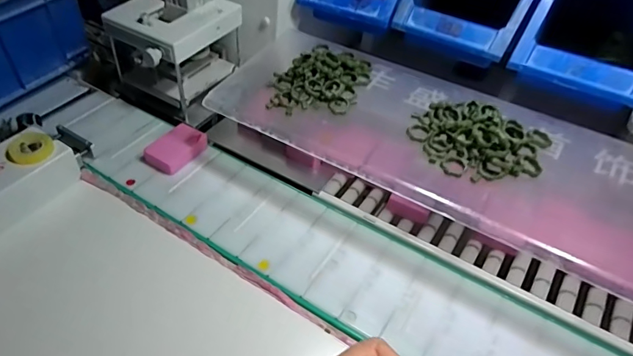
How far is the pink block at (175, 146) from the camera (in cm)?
52.0
